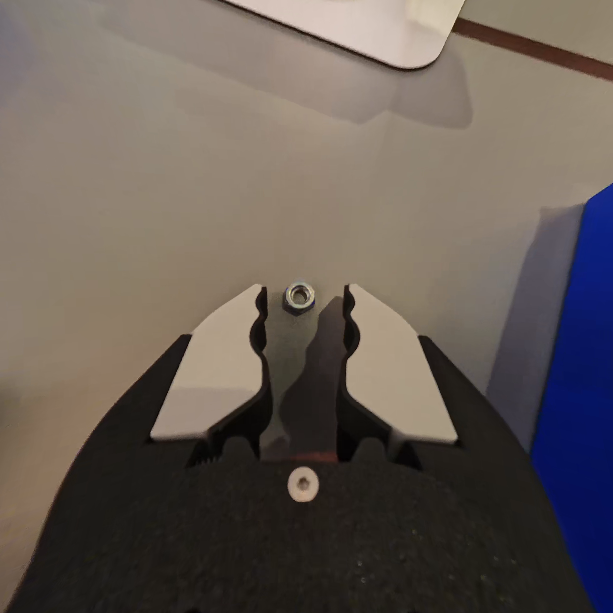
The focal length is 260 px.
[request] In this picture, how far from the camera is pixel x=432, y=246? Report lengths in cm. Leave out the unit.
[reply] 16.4
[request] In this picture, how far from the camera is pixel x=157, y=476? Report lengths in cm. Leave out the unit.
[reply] 5.4
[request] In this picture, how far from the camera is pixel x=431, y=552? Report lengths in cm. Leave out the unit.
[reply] 4.1
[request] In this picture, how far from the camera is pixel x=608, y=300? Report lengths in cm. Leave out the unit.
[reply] 12.8
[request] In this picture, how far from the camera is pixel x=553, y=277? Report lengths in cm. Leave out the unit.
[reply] 16.2
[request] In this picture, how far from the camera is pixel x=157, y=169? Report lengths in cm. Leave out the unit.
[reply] 16.9
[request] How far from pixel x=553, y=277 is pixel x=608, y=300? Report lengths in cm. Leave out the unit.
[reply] 3.7
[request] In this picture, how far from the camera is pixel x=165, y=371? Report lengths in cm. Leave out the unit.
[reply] 7.8
